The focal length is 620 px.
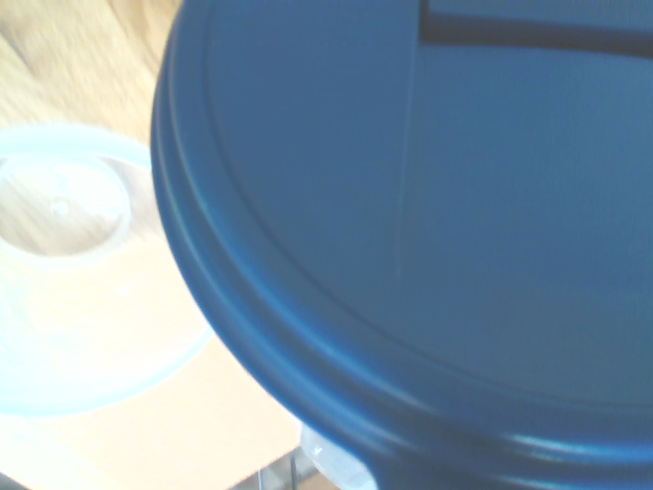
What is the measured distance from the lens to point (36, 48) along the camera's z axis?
0.326m

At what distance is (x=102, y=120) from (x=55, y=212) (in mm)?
65

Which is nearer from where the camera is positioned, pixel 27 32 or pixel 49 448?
pixel 27 32

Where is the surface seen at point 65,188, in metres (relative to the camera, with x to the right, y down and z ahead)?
(-0.154, -0.030, 0.367)

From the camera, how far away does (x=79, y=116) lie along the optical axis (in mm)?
350

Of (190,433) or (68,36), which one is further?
(190,433)

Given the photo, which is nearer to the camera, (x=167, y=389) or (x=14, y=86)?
(x=14, y=86)

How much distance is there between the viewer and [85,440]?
0.513 m

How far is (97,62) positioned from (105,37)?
1.4cm

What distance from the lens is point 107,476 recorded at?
0.550m

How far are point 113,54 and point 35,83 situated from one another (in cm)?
4.4

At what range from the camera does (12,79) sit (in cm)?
33.1

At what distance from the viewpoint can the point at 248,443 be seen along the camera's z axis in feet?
1.944

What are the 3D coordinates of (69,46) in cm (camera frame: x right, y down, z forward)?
(-13.6, -10.2, 33.0)

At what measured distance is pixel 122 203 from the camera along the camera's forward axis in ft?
1.265

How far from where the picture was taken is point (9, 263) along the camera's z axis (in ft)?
1.267

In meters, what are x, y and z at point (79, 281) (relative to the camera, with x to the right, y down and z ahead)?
(-0.163, 0.028, 0.408)

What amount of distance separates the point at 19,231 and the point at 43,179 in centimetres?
4.0

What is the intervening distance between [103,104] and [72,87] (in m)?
0.018

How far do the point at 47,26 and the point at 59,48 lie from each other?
12 mm

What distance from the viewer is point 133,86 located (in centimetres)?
35.0
